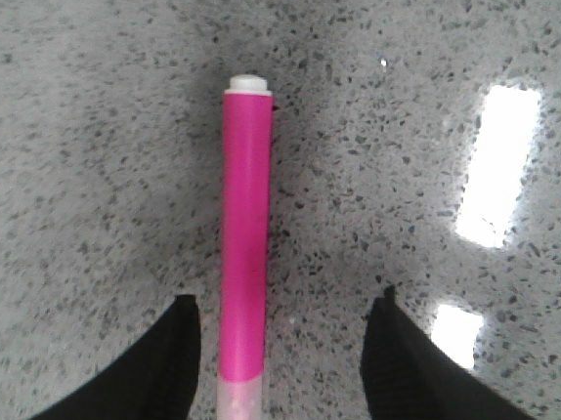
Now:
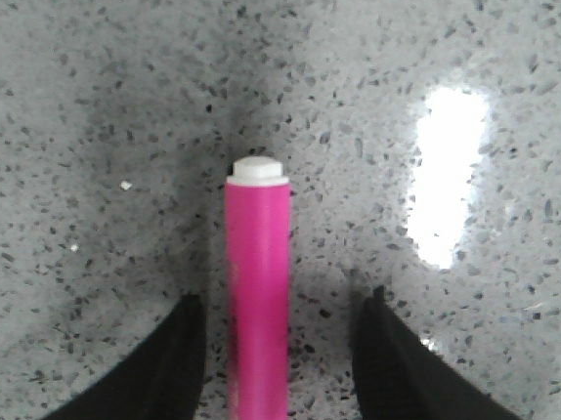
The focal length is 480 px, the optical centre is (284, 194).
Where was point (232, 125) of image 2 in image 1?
[230, 52]
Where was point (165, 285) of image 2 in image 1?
[178, 178]
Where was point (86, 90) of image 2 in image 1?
[124, 25]
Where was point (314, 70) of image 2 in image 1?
[293, 9]
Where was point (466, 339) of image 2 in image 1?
[407, 226]
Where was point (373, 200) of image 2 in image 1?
[337, 113]
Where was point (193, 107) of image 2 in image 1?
[201, 38]
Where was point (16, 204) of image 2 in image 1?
[72, 112]
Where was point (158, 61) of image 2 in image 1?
[177, 2]
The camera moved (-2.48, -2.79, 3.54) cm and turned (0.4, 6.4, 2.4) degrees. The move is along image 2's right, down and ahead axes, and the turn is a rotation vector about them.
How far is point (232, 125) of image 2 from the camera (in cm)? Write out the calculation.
Match in image 1: (230, 52)
Lens distortion: small
With the camera's turn undone = (230, 52) rotated by (-0.4, -6.4, -2.4) degrees = (169, 56)
Parallax in y = 56 - 125 = -69 px
Pixels from centre = 56 - 194 = -138 px
Depth = (focal length * move down - pixels from centre * move ahead) / parallax = (480 * (-2.79) - (-138) * 3.54) / (-69) = (-1339.2 - (-488.52)) / (-69) = -850.68 / (-69) = 12.3 cm
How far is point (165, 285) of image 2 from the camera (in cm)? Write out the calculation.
Match in image 1: (178, 178)
Lens distortion: small
With the camera's turn undone = (178, 178) rotated by (-0.4, -6.4, -2.4) degrees = (120, 187)
Parallax in y = 187 - 285 = -98 px
Pixels from centre = 187 - 194 = -7 px
Depth = (focal length * move down - pixels from centre * move ahead) / parallax = (480 * (-2.79) - (-7) * 3.54) / (-98) = (-1339.2 - (-24.78)) / (-98) = -1314.42 / (-98) = 13.4 cm
